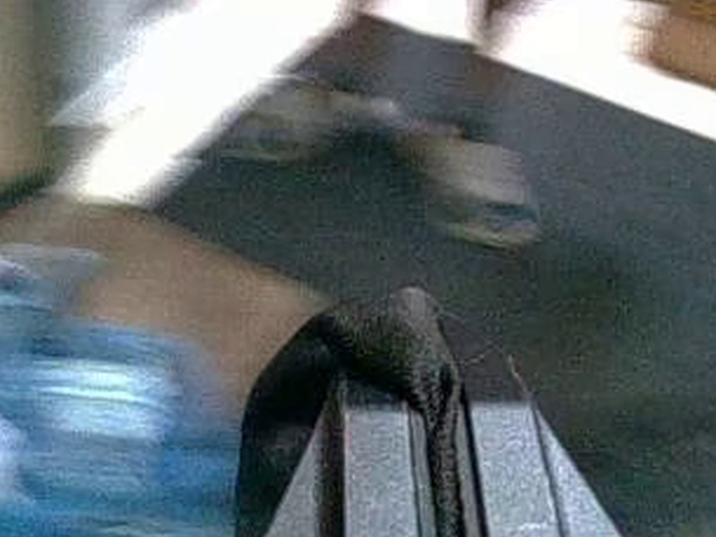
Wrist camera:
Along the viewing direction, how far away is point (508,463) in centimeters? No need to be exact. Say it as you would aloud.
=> eight centimetres
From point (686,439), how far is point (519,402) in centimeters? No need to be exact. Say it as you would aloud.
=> thirty-three centimetres
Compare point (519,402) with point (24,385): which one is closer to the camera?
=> point (519,402)
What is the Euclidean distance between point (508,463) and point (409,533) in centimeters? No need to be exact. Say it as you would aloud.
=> one centimetre
